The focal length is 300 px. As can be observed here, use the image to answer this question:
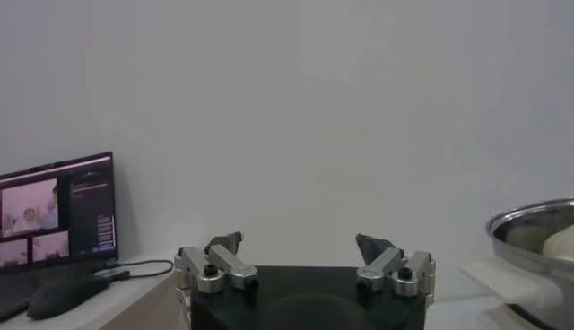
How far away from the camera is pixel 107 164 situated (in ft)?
2.234

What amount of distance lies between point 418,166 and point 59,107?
0.853m

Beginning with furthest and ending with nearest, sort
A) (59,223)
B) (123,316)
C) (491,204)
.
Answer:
1. (59,223)
2. (491,204)
3. (123,316)

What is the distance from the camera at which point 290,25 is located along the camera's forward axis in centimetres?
64.5

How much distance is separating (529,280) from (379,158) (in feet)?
1.210

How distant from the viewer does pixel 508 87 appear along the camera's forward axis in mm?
582

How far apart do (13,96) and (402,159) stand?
0.948 m

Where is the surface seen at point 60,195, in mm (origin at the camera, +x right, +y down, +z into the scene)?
(-541, 70, 693)

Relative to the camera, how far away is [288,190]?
64.9 centimetres

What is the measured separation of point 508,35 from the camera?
1.907ft

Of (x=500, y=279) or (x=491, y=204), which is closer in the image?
(x=500, y=279)

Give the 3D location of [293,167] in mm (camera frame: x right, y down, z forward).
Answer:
(11, 2, 646)

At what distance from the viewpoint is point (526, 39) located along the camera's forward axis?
57.6 cm

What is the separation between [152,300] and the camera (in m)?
0.595

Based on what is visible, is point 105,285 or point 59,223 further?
point 59,223

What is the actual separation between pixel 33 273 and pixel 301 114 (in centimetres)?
71.4

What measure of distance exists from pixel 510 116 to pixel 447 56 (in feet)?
0.568

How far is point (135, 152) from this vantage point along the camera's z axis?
696 millimetres

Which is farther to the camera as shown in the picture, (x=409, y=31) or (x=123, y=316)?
(x=409, y=31)

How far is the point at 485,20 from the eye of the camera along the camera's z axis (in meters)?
0.588

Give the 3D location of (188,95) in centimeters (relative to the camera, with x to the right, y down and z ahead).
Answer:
(-22.9, -16.2, 67.7)

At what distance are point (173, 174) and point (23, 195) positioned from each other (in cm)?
38.0

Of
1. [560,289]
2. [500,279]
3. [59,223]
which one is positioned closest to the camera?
[560,289]
